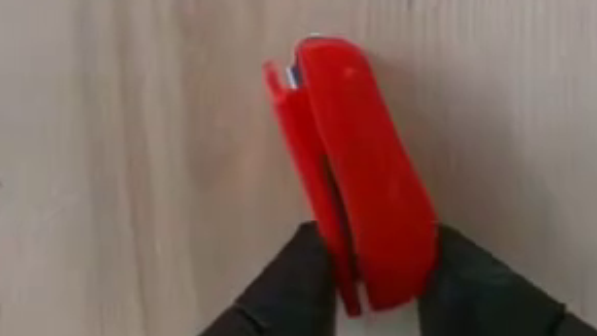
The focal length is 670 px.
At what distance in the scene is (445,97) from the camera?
99 millimetres

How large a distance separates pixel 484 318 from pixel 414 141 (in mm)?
34

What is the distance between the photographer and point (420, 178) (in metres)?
0.101

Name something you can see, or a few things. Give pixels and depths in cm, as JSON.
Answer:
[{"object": "small red stapler", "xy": [355, 168], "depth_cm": 8.9}]

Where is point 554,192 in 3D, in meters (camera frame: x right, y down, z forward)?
(0.039, 0.004, 0.101)

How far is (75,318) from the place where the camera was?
107 mm

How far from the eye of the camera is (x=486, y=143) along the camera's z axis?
0.327 feet

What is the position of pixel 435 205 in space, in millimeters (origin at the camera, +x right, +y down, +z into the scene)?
(21, 6, 102)

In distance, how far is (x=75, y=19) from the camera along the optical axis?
0.099 meters

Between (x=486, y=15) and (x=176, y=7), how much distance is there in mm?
46

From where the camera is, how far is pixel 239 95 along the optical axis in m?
0.100

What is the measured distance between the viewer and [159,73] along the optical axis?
0.100 m

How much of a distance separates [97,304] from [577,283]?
0.075 m

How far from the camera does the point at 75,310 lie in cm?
10.7

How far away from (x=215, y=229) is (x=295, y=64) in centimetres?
2.9
